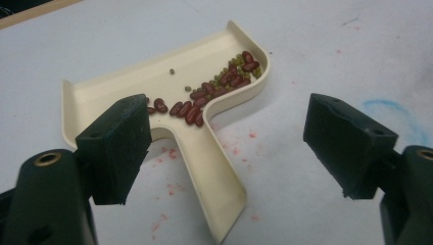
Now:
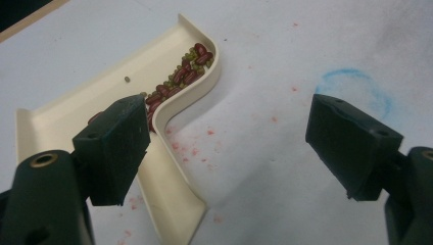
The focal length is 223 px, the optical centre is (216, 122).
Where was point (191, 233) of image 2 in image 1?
[228, 226]
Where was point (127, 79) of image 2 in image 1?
[172, 71]
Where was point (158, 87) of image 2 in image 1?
[204, 84]
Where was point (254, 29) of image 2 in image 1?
[299, 48]
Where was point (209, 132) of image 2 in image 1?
[251, 135]
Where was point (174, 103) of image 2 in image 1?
[222, 102]
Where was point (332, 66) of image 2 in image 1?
[372, 96]
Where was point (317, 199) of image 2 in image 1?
[352, 214]
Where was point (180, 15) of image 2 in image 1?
[231, 22]
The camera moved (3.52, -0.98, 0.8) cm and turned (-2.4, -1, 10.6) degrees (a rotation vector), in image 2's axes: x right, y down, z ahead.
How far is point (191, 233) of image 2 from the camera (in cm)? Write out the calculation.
Same point in image 1: (228, 226)
Lens distortion: small
With the camera's turn undone = (228, 226) rotated by (2.4, 1, -10.6) degrees = (249, 211)
Shift in x = 249 - 191 = 58 px
Pixels from centre = 249 - 216 = 33 px
Depth = (focal length * move right - pixels from centre * move ahead) / shift = (223 * 3.52 - 33 * 0.8) / 58 = (784.96 - 26.4) / 58 = 758.56 / 58 = 13.1 cm
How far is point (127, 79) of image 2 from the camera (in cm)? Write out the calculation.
Same point in image 1: (172, 71)
Lens distortion: small
With the camera's turn undone = (172, 71) rotated by (2.4, 1, -10.6) degrees = (166, 70)
Shift in x = 166 - 127 = 39 px
Pixels from centre = 166 - 216 = -50 px
Depth = (focal length * move right - pixels from centre * move ahead) / shift = (223 * 3.52 - (-50) * 0.8) / 39 = (784.96 - (-40)) / 39 = 824.96 / 39 = 21.2 cm
